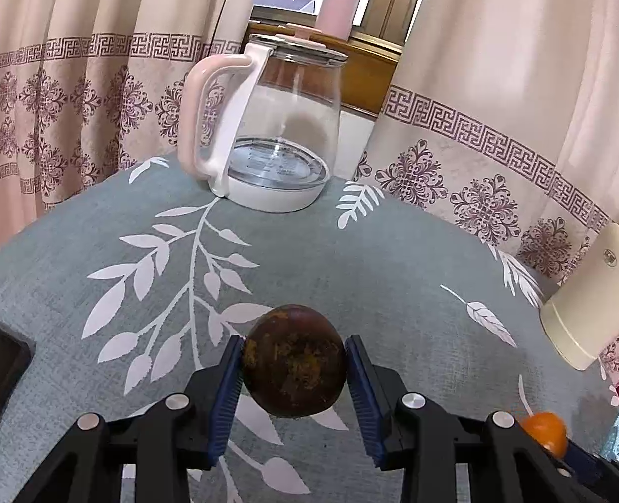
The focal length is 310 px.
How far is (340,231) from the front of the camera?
0.34 metres

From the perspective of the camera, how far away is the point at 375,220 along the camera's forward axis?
0.39m

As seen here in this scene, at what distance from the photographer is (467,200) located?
0.49m

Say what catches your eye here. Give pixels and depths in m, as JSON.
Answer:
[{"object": "dark brown mangosteen", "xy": [294, 361], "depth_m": 0.102}, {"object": "pink handle", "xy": [192, 110], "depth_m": 0.240}, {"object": "grey leaf-print tablecloth", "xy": [346, 269], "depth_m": 0.288}]

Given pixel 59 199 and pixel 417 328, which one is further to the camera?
pixel 59 199

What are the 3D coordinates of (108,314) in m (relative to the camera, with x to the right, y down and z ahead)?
(-0.133, 0.040, 0.169)

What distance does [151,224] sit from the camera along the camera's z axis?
9.91 inches

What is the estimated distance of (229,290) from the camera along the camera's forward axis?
0.22 meters

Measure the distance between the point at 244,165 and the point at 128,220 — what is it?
5.56 inches

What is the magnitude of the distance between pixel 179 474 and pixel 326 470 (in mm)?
124

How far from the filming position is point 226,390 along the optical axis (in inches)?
3.22

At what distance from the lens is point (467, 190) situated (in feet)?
1.58

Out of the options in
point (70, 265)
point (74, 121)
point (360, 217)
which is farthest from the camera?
point (74, 121)

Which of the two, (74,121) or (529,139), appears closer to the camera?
(529,139)

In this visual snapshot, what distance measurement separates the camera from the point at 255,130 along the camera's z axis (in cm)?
30.7

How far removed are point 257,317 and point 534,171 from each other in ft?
1.64

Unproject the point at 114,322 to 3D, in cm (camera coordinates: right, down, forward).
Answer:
(-12.7, 4.5, 16.8)

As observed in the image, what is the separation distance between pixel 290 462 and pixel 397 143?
1.435 ft
